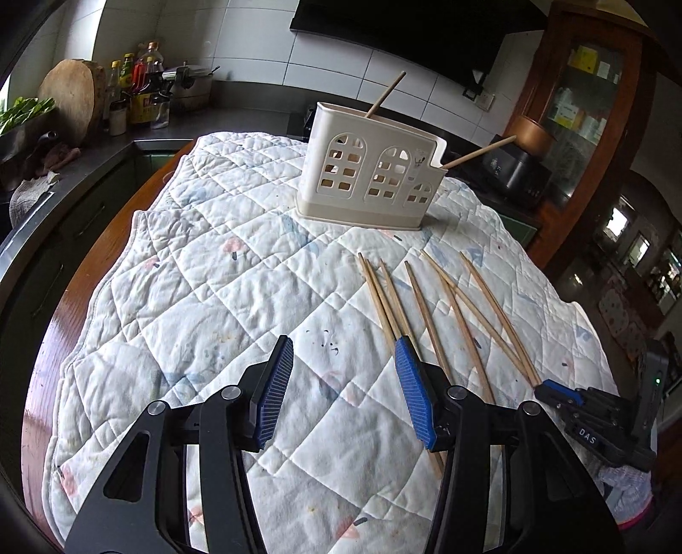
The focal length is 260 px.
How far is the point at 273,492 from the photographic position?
0.382 ft

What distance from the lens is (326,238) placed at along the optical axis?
1.038 ft

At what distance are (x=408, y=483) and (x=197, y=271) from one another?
10.03 inches

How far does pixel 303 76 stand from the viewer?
868 millimetres

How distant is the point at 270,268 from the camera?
0.256 m

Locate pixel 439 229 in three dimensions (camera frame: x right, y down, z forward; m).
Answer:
(0.164, -0.080, 0.429)

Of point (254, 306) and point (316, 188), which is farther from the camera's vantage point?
point (316, 188)

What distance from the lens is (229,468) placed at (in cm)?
4.5

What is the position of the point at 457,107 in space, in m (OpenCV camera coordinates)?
(0.569, -0.845, 1.031)

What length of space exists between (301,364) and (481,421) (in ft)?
0.498

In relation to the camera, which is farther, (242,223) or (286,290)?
(242,223)

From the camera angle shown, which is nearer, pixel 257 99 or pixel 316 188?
pixel 316 188

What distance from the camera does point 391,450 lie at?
156 mm

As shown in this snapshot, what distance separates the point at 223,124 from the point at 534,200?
1.262 meters

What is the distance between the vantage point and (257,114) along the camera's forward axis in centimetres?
82.1

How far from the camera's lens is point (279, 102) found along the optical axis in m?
0.914

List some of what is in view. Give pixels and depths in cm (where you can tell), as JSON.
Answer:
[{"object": "round wooden table", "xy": [85, 277]}, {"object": "wooden cabinet", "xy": [588, 85]}, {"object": "white quilted cloth", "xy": [213, 277], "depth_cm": 22.6}, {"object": "round cutting board", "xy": [68, 98]}, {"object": "cream utensil holder", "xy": [371, 179], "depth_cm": 31.1}]

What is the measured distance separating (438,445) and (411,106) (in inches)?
51.74
